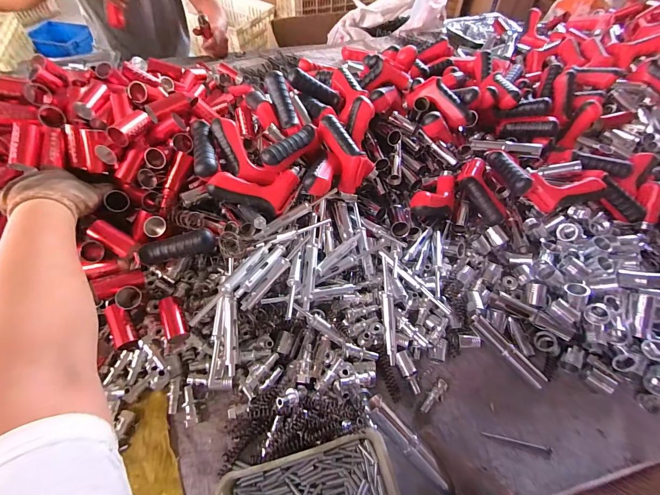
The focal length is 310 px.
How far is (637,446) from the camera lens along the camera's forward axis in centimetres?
41.6

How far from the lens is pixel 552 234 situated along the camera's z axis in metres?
0.551

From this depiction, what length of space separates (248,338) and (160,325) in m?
0.122

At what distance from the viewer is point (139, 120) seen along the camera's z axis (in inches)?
18.77

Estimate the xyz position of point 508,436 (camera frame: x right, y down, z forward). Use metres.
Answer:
(0.241, 0.255, 0.421)

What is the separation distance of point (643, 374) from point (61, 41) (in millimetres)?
3076

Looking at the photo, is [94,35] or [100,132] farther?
[94,35]

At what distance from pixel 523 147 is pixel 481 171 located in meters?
0.098

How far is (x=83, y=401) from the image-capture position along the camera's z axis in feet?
0.881

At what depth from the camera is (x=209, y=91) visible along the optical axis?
2.460 feet

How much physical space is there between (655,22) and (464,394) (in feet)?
3.646

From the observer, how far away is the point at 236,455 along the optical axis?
400 mm

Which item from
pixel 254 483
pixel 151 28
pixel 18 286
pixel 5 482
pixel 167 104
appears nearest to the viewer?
pixel 5 482

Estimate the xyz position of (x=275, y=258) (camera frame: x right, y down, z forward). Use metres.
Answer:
(-0.080, 0.015, 0.458)

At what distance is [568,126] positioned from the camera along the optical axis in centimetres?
70.9

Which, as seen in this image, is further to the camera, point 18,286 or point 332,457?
point 332,457

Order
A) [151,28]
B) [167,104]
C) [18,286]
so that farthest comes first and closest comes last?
[151,28]
[167,104]
[18,286]

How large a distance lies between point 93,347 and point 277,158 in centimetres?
32.7

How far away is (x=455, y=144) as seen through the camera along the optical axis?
652 millimetres

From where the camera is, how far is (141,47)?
3.568 feet

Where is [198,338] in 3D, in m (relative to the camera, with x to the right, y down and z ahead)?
(-0.189, 0.130, 0.448)

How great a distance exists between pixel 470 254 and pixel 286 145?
370 mm

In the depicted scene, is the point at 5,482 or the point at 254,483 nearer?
the point at 5,482
